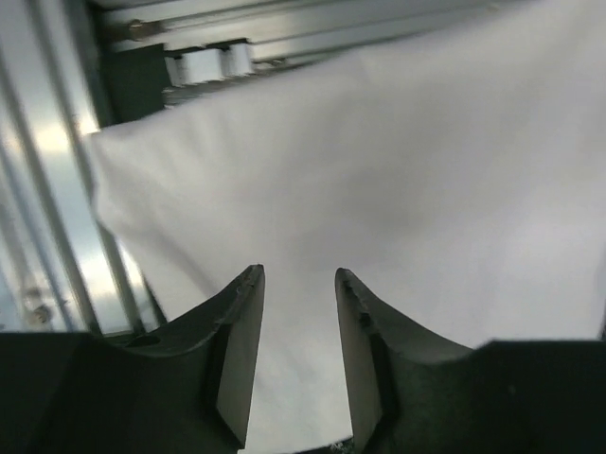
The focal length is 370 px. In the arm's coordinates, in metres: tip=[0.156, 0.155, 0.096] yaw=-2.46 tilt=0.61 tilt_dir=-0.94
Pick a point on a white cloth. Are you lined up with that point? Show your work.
White cloth: at (432, 165)
Spot straight below the gripper: (296, 232)
Error right in the image ≈ 0.076 m
Error up in the image ≈ 0.040 m
Image right, in the arm's axes = (cos(yaw), sin(yaw)) = (cos(-2.46), sin(-2.46)) = (-0.777, -0.630)
Image up, in the arm's axes = (-sin(yaw), cos(yaw)) = (0.630, -0.777)
Move = error right × image right + error up × image up = 0.076 × (-0.777, -0.630) + 0.040 × (0.630, -0.777) = (-0.034, -0.079) m
Target = tip + move = (0.156, 0.155) + (-0.034, -0.079) = (0.122, 0.076) m
Distance to move = √((-0.034)² + (-0.079)²) = 0.086 m
Lined up (within 0.02 m)? 0.086 ≥ 0.02, so no
